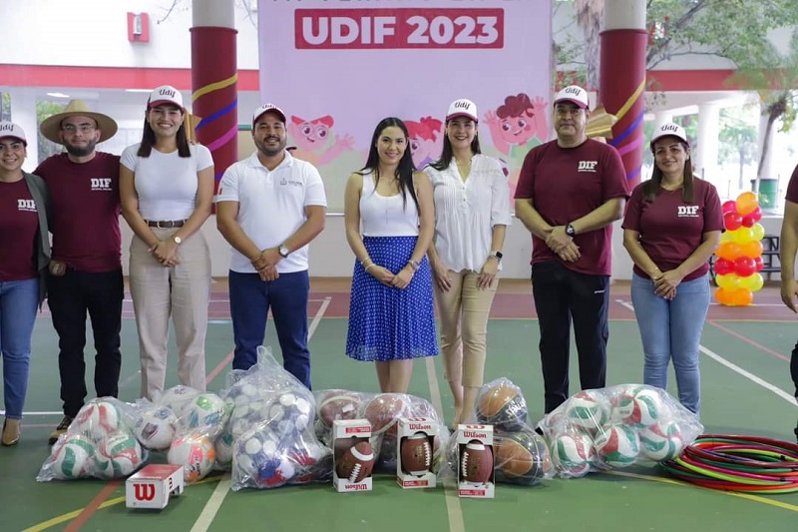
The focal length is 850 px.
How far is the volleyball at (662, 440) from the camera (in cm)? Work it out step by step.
Endpoints: (640, 440), (683, 440)
Physical size ≈ 21.9 cm
Apparent size = 683 − 640 = 43 px
Depth = focal length × physical size ÷ apparent size = 850 × 21.9 ÷ 43 = 432.9 cm
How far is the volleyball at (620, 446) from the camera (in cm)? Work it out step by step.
Endpoints: (595, 446), (640, 446)
Physical size ≈ 23.3 cm
Apparent size = 640 − 595 = 45 px
Depth = focal length × physical size ÷ apparent size = 850 × 23.3 ÷ 45 = 440.1 cm
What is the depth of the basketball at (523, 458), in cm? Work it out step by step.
Endpoints: (495, 466), (552, 466)
Physical size ≈ 28.8 cm
Apparent size = 552 − 495 = 57 px
Depth = focal length × physical size ÷ apparent size = 850 × 28.8 ÷ 57 = 429.5 cm
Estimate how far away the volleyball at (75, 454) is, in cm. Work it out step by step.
Endpoints: (72, 434), (72, 479)
Physical size ≈ 22.5 cm
Apparent size = 479 − 434 = 45 px
Depth = focal length × physical size ÷ apparent size = 850 × 22.5 ÷ 45 = 425.0 cm
